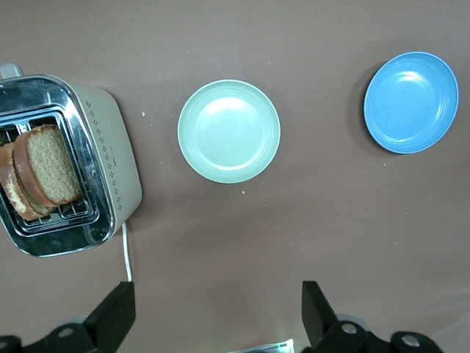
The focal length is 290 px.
What's the sideways direction that gets the gripper in line with the slice?
Left.
Would a straight-line move of 7 in from the gripper's fingertips be enough to reach the toaster? Answer yes or no.
No.
